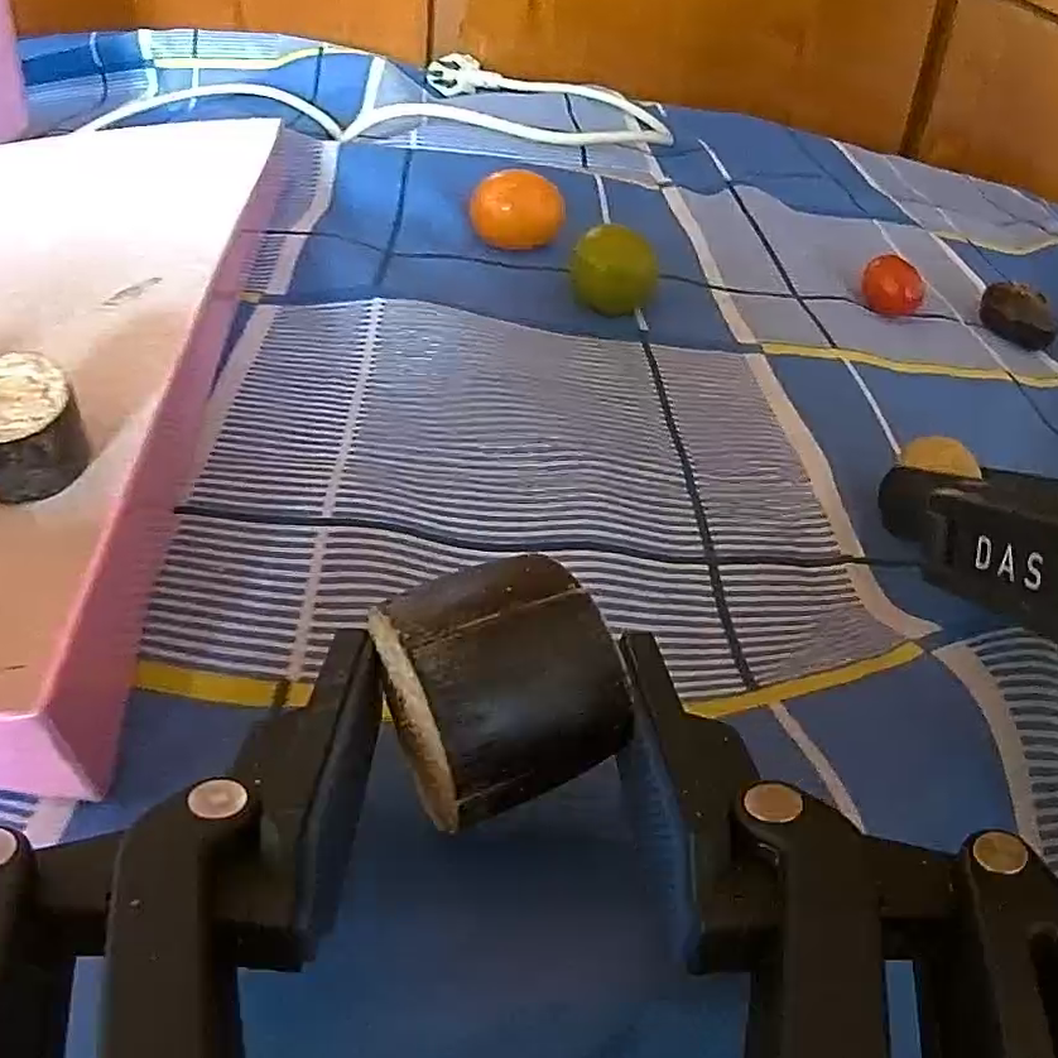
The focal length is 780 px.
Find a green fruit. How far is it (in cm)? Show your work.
Pixel: (612, 265)
Opposite edges: (573, 249), (652, 288)
Size in the image = sqrt((652 - 573)**2 + (288 - 249)**2) = 88 px
Physical size ~ 3.2 cm
Depth = focal length * physical size / size in the image = 780 * 3.2 / 88 = 28.4 cm
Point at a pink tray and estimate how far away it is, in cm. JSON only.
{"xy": [94, 249], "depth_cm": 27.6}
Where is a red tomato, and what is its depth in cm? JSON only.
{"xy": [893, 289], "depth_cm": 30.1}
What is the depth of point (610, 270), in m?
0.27
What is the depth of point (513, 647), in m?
0.10
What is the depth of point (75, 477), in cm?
17.6
